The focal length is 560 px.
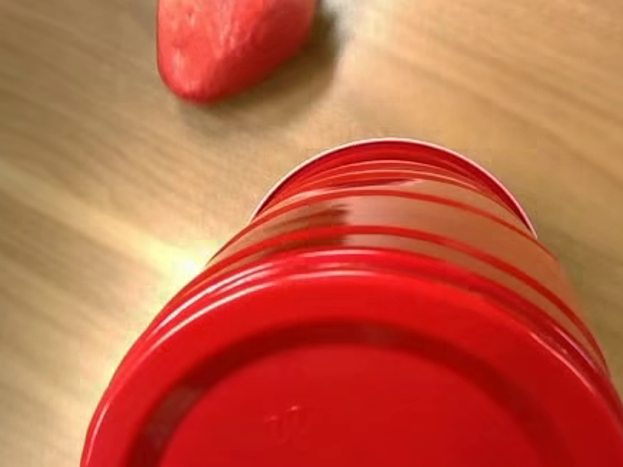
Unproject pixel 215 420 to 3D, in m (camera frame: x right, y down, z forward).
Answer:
(-0.011, 0.021, 0.060)

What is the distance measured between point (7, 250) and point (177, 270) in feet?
0.273

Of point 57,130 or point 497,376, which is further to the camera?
point 57,130

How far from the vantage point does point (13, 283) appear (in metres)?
0.259

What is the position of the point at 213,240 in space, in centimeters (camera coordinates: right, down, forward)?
(-4.2, 0.3, 24.6)

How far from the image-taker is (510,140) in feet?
0.754

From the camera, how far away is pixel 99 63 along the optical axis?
26.8cm

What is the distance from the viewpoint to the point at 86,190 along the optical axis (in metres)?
0.260

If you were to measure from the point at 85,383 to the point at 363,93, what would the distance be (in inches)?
6.95

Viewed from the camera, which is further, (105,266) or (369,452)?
(105,266)

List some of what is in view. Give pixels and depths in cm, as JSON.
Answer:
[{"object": "strawberry", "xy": [233, 6], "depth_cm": 21.0}, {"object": "tilted cup", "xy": [369, 450], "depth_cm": 5.8}]

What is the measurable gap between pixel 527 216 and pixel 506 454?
18.5 cm

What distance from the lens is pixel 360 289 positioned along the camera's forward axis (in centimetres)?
5.4

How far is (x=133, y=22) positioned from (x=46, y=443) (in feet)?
0.641

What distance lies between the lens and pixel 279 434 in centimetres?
5.9

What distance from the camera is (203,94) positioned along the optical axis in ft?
0.757

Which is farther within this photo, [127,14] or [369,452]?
[127,14]

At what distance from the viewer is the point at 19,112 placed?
0.271m
